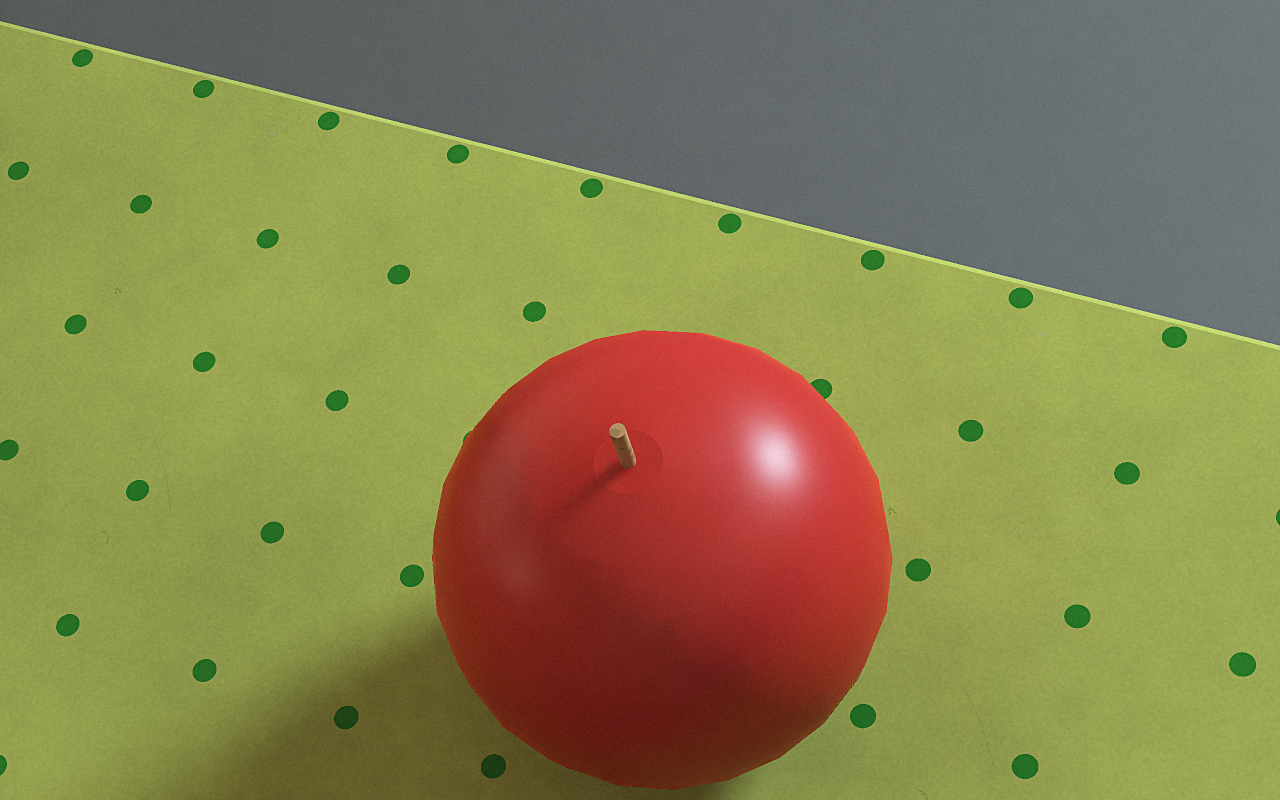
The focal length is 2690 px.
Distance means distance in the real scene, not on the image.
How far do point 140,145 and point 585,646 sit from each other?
0.610ft

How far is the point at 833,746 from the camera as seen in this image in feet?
1.507

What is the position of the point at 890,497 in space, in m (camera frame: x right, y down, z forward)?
(0.045, 0.017, 0.480)

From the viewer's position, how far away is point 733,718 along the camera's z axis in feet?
1.363

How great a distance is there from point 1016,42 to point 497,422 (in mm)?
1015

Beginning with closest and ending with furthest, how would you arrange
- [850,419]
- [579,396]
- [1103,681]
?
[579,396]
[1103,681]
[850,419]

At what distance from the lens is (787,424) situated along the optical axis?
1.379 feet

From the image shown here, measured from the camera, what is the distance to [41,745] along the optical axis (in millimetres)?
483

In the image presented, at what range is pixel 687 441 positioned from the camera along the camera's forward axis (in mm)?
414

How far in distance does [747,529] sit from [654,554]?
0.58 inches

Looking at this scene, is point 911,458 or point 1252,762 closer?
point 1252,762

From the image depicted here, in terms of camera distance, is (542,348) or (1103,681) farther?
(542,348)

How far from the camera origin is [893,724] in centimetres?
45.9

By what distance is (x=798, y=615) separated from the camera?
41.2 cm

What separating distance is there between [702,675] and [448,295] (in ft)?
0.430

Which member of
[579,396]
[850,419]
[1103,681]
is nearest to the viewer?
[579,396]

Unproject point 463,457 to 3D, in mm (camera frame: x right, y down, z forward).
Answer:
(-28, 9, 432)

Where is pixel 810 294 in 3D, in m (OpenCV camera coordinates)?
(0.032, -0.020, 0.503)

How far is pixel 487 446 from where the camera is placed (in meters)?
0.427

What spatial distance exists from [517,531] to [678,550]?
0.026 metres

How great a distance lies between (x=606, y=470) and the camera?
412mm

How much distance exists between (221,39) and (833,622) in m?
1.124

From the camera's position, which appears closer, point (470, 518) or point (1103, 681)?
point (470, 518)
